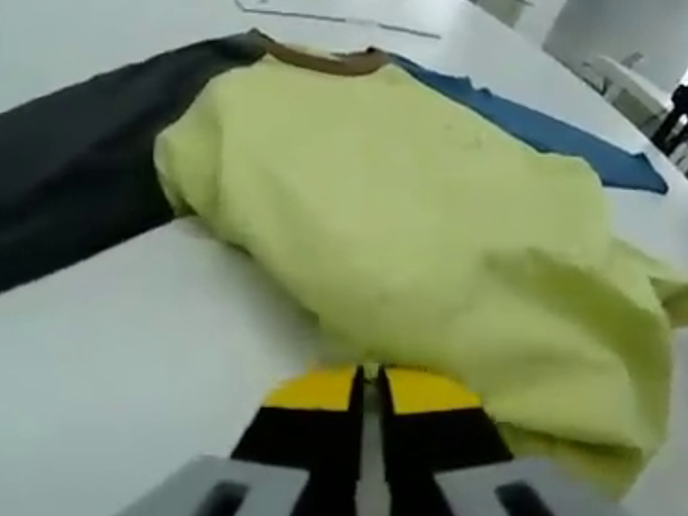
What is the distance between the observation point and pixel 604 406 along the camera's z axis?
0.110 m

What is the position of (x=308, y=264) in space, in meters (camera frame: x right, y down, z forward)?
(-0.013, 0.002, 0.141)

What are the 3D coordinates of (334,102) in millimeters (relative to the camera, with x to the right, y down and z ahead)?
(-7, -102, 242)

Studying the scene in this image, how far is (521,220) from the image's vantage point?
0.191m

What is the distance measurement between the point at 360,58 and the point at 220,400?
0.298 metres

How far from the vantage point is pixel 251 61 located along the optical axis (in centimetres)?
25.4

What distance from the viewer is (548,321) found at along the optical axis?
0.430 feet

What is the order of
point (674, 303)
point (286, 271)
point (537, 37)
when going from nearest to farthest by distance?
point (286, 271), point (674, 303), point (537, 37)

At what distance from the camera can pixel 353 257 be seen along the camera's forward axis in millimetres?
139

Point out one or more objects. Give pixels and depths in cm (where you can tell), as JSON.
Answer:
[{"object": "white table", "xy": [35, 382]}, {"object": "shirt", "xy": [441, 234], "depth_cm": 16.2}, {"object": "blue sleeve", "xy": [552, 124], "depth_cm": 38.7}]

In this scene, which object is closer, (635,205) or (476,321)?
(476,321)

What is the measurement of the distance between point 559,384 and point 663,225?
1.220ft

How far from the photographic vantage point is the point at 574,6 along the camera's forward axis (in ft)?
12.052

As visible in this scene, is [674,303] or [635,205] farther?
[635,205]

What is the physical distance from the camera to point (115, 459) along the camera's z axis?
0.100 metres

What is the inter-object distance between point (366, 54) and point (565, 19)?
5.413 m

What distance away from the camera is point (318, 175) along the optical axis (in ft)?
0.562

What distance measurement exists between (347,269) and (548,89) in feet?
1.788
